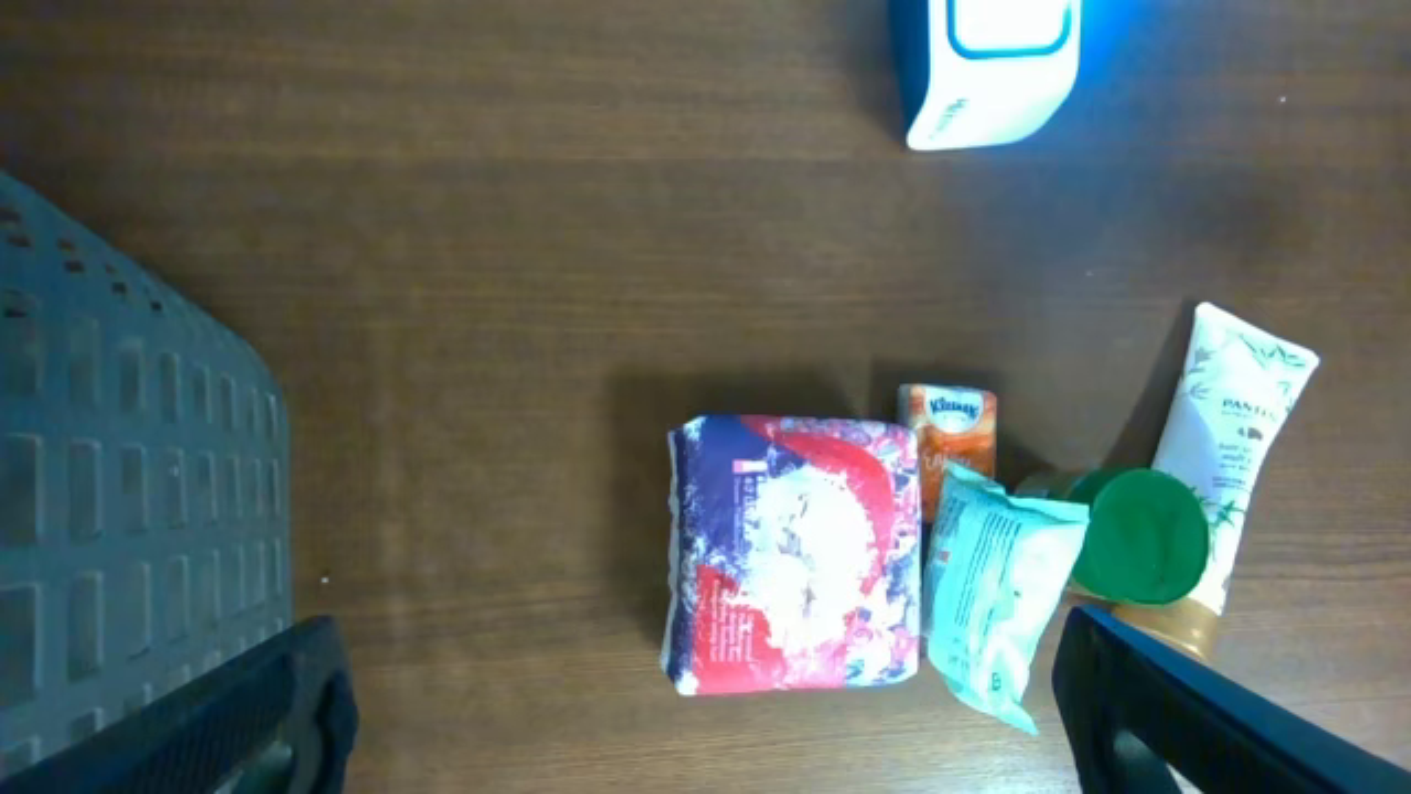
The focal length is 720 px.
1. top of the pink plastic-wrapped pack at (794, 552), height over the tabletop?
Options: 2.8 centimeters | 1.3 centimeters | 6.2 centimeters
6.2 centimeters
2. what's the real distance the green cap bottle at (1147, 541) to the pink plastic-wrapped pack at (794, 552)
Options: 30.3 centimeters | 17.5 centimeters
17.5 centimeters
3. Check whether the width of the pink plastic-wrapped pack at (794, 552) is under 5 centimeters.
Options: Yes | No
No
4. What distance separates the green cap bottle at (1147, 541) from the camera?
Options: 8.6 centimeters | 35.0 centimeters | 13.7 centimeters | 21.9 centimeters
35.0 centimeters
